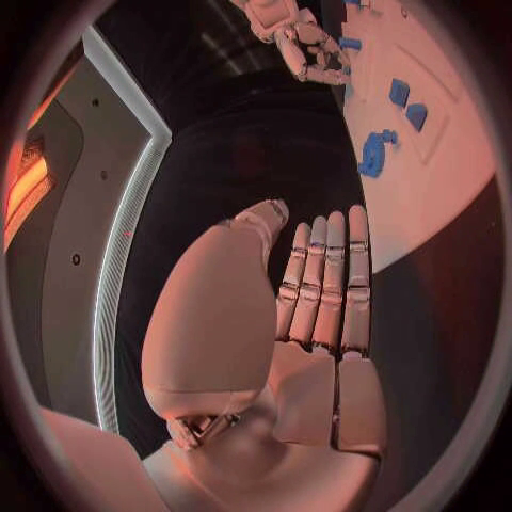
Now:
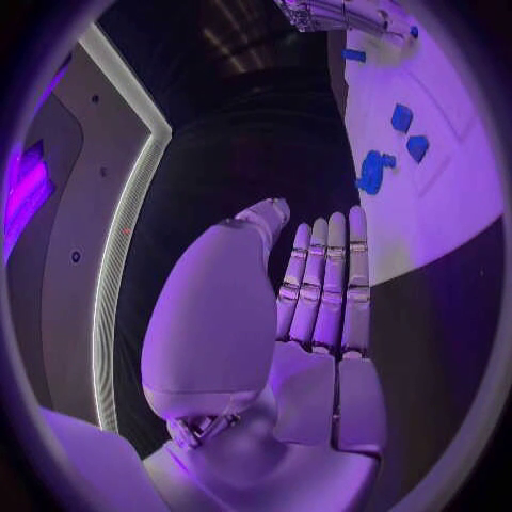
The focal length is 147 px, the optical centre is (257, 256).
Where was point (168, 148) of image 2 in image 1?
[167, 152]
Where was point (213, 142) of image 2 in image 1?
[213, 143]
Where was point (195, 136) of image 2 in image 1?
[195, 138]
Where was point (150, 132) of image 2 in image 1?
[150, 136]
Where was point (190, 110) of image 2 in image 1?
[189, 113]
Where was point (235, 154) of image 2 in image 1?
[235, 154]
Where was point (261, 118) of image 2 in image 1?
[260, 119]
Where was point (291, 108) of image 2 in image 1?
[290, 107]
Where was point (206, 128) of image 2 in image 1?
[205, 130]
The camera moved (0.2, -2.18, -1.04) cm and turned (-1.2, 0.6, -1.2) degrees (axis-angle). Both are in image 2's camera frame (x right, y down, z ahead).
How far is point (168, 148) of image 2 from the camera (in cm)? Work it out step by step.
Match in image 1: (167, 152)
Lens distortion: too large to triangulate
Depth by eye ~ 125.4 cm
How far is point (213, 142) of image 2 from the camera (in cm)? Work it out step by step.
Match in image 1: (213, 143)
Lens distortion: too large to triangulate
Depth by eye ~ 101.2 cm
